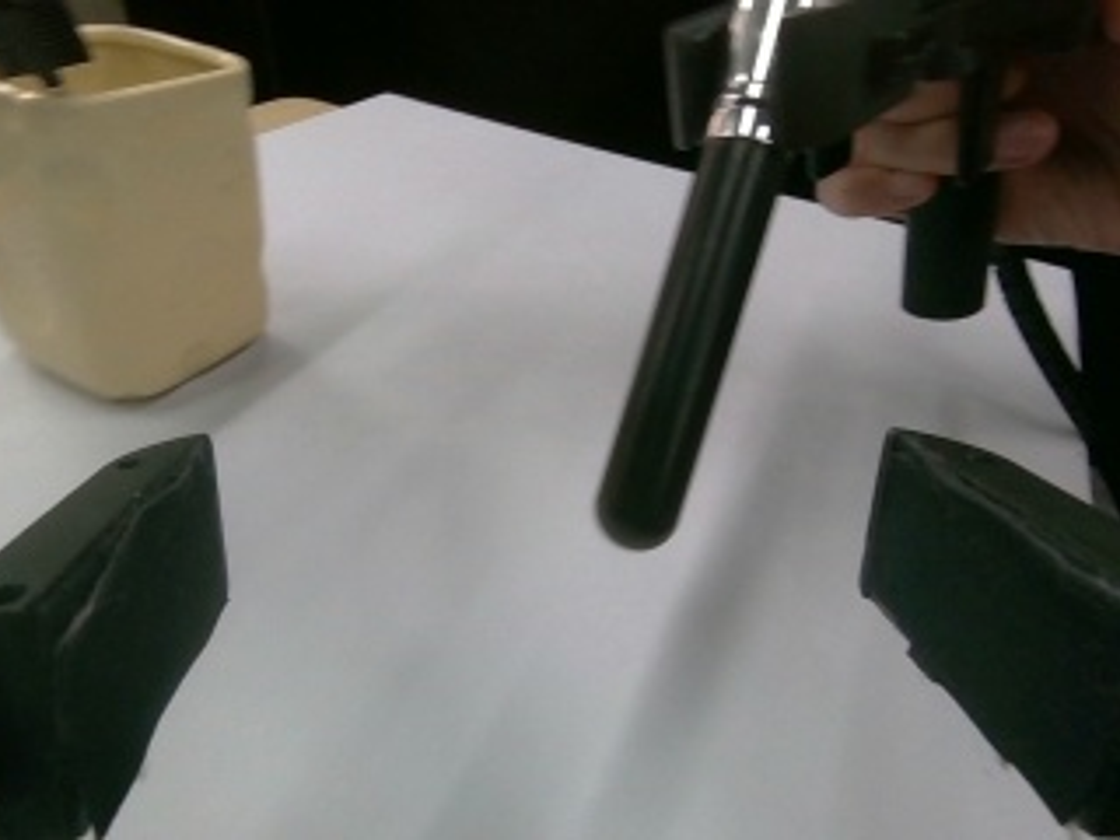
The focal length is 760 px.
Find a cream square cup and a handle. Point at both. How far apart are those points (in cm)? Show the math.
Cream square cup: at (99, 169), depth ≈ 21.9 cm
Handle: at (740, 173), depth ≈ 13.4 cm
Difference across the image ≈ 15.8 cm
Depth difference = 21.9 - 13.4 = 8.5 cm
Distance = √(difference across the image² + depth difference²) = √(15.8² + 8.5²) = 17.9 cm
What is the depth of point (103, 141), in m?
0.216
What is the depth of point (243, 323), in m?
0.296
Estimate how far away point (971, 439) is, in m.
0.310
